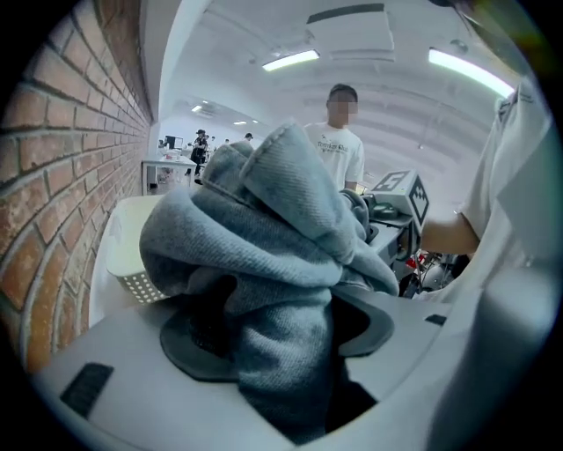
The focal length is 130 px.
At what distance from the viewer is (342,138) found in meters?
0.732

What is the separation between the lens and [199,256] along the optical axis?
2.46 inches

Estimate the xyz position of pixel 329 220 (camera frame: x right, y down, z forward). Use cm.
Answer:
(3.1, -0.1, 7.8)

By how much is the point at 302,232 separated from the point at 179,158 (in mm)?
2592

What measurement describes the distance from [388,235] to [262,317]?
0.554ft

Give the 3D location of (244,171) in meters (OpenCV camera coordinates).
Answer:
(-0.019, -0.028, 0.070)

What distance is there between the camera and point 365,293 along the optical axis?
0.075 m

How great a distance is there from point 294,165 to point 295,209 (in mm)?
24

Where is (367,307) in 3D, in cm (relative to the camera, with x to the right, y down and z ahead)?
(5.1, 5.0, 6.1)

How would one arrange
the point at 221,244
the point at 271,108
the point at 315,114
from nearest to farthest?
1. the point at 221,244
2. the point at 271,108
3. the point at 315,114

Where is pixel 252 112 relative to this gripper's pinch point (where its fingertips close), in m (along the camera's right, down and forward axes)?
(-0.704, -2.987, 2.806)

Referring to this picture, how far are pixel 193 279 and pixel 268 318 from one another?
0.053m

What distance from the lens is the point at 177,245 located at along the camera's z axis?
63 millimetres

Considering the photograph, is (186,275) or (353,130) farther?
(353,130)

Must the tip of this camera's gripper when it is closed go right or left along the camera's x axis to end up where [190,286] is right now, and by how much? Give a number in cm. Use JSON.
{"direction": "left", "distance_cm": 6.7}

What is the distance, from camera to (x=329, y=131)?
74.2 cm

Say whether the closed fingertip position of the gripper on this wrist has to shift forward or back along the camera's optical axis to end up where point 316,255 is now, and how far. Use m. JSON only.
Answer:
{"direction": "back", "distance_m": 0.031}

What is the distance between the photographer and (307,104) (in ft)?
11.258

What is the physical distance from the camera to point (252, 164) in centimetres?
6.8

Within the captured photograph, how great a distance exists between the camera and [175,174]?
8.856ft

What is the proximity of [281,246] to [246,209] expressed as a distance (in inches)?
1.14

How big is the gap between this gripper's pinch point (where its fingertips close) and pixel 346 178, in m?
0.935

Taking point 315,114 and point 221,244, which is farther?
point 315,114

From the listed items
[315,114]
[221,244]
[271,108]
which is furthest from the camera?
[315,114]

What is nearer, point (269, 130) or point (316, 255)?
point (316, 255)

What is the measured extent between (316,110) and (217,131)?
3.315 metres

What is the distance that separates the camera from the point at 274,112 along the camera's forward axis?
329.6cm
